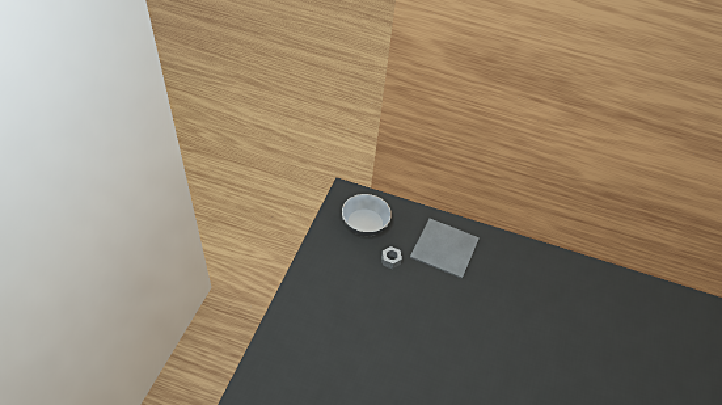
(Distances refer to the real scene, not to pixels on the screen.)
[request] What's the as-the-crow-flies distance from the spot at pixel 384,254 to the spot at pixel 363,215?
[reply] 10.6 cm
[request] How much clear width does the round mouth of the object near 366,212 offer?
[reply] 8.5 cm
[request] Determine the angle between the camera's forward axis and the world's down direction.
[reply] 41 deg
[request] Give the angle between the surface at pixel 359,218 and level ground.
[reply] 1 deg
